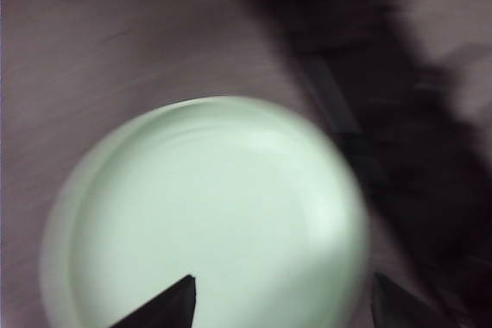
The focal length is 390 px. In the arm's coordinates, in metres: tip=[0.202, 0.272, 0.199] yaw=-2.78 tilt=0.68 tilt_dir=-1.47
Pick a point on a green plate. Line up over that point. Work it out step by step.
Green plate: pixel (207, 239)
Spot straight below the gripper: (233, 297)
Offset right in the image: about -0.021 m
Offset up in the image: about 0.040 m
Image right, in the arm's axes = (cos(yaw), sin(yaw)) = (cos(-2.78), sin(-2.78)) = (-0.935, -0.354)
Image up, in the arm's axes = (-sin(yaw), cos(yaw)) = (0.354, -0.935)
Move = offset right * image right + offset up * image up = -0.021 * (-0.935, -0.354) + 0.040 * (0.354, -0.935) = (0.034, -0.030) m
Target = tip + move = (0.202, 0.272) + (0.034, -0.030) = (0.236, 0.242) m
Length of the move = sqrt(0.034^2 + (-0.030)^2) = 0.045 m
Lined up before moving (within 0.02 m)? 0.045 >= 0.02, so no
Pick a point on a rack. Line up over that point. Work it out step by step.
Rack: pixel (413, 161)
Spot straight below the gripper: (233, 297)
Offset right in the image: about 0.141 m
Offset up in the image: about 0.111 m
Image right, in the arm's axes = (cos(yaw), sin(yaw)) = (cos(-2.78), sin(-2.78)) = (-0.935, -0.354)
Image up, in the arm's axes = (-sin(yaw), cos(yaw)) = (0.354, -0.935)
Move = offset right * image right + offset up * image up = 0.141 * (-0.935, -0.354) + 0.111 * (0.354, -0.935) = (-0.093, -0.154) m
Target = tip + move = (0.202, 0.272) + (-0.093, -0.154) = (0.109, 0.118) m
Length of the move = sqrt((-0.093)^2 + (-0.154)^2) = 0.180 m
Lined up before moving (within 0.02 m)? 0.180 >= 0.02, so no
